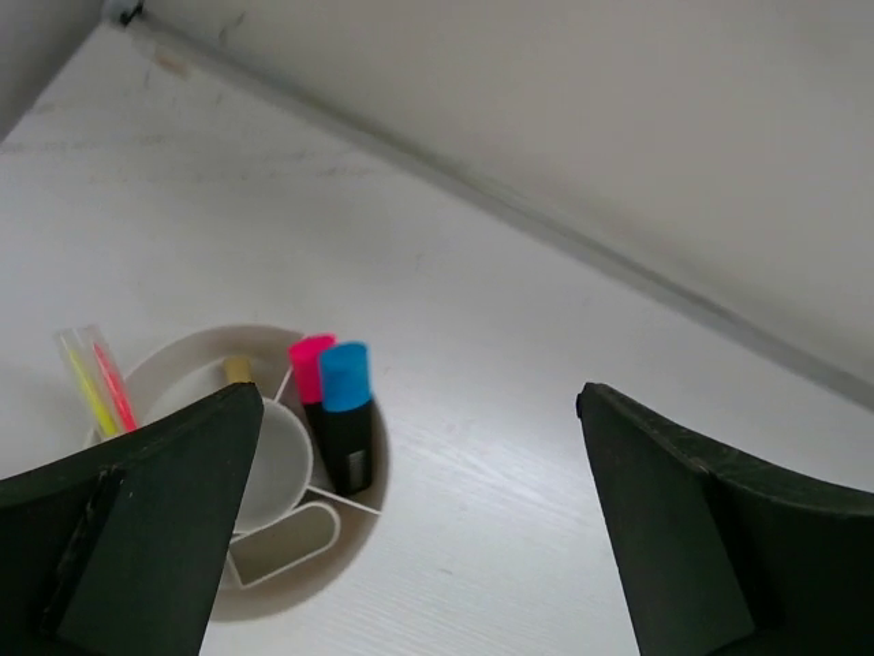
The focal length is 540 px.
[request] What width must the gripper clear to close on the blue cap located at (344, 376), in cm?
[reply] Roughly 2.4 centimeters
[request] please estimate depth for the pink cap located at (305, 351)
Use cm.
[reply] Roughly 27.7 centimeters
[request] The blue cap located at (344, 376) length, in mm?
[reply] Roughly 35 millimeters
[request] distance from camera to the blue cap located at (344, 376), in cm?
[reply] Roughly 27.3 centimeters
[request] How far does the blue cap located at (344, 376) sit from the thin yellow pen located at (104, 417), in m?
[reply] Roughly 0.114 meters
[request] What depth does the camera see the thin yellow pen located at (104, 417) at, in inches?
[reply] Roughly 9.8 inches
